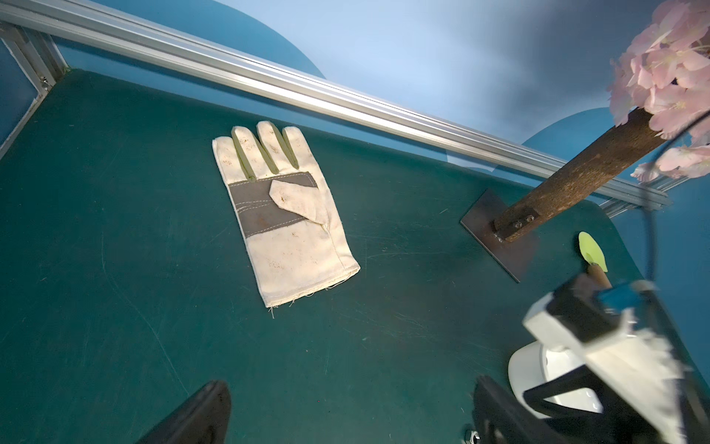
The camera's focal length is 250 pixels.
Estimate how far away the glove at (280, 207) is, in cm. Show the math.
Actual size ~ 22.8 cm
Edge pixels: (252, 134), (314, 292)
Size in pixels = sqrt((314 - 252)**2 + (292 - 134)**2) = 170 px
Depth = focal length * actual size / size in pixels = 250 * 22.8 / 170 = 33.5 cm
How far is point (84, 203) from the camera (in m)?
0.261
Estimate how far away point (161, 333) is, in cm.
23.4
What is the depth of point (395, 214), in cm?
38.9
